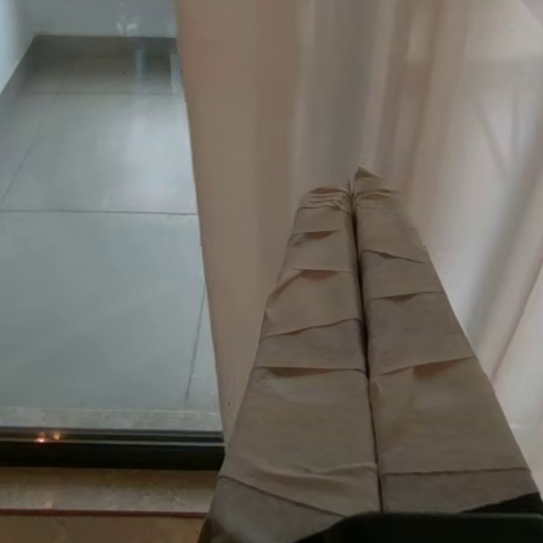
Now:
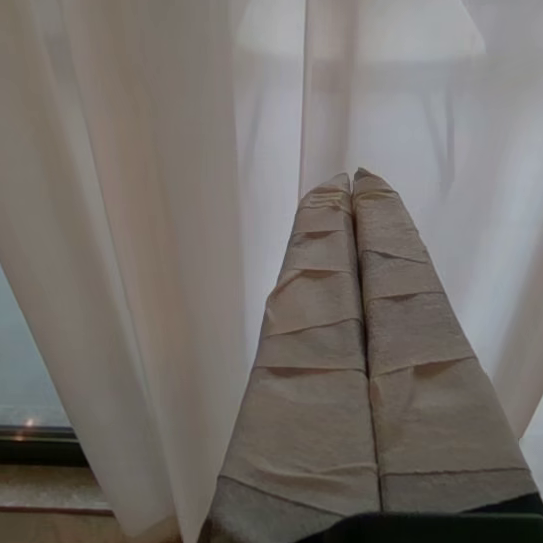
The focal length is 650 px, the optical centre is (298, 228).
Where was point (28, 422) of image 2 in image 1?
[117, 425]
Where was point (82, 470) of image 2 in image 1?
[183, 473]
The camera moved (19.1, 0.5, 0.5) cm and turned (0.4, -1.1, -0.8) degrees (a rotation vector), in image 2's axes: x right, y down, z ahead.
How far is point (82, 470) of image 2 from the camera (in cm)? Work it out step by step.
Match in image 1: (183, 473)
Lens distortion: small
With the camera's turn undone = (183, 473) rotated by (-0.4, 1.1, 0.8) degrees = (192, 476)
Disparity in x = 192 − 82 = 110 px
Pixels from centre = 192 − 298 = -106 px
Depth = (focal length × move right − pixels from centre × move ahead) / disparity = (650 × 19.1 − (-106) × 0.5) / 110 = (12415 − (-53)) / 110 = 12468 / 110 = 113.3 cm
